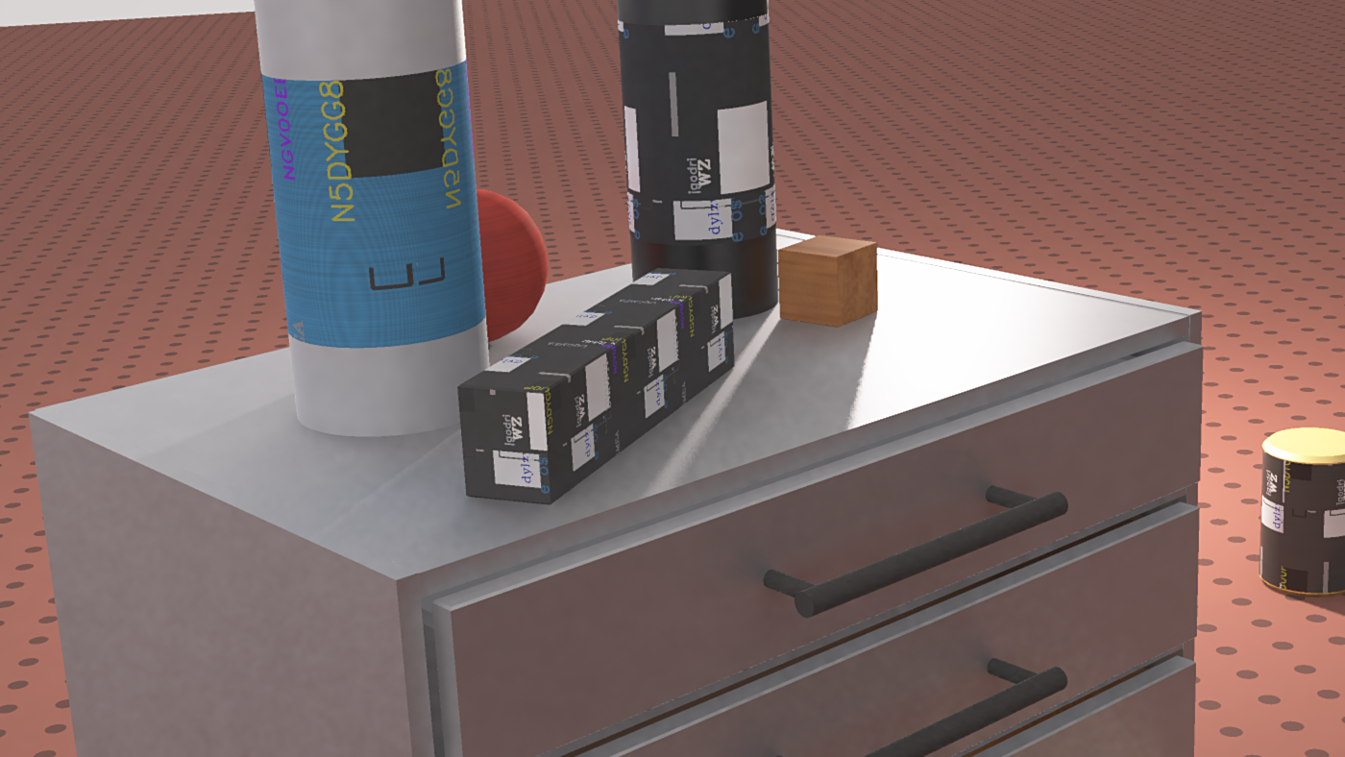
Determine whether the can at (x=1304, y=512) is positioned farther from the camera than the cube at (x=828, y=280). yes
distance from camera to the spot at pixel (x=634, y=284), in meters? The spot at pixel (x=634, y=284) sits about 0.97m away.
Distance of the box at (x=594, y=385) from the lens, in meters? Its depth is about 0.86m.
What's the 3D distance the box at (x=594, y=385) to the can at (x=1304, y=512), in meters? roughly 0.86m
How far is the spot at pixel (x=1293, y=109) from where the picture was taken, in meters? Roughly 3.52m.
What is the depth separation between the spot at pixel (x=759, y=535) and the spot at pixel (x=1340, y=455), the farther of the two, in meters? 0.68m, approximately.
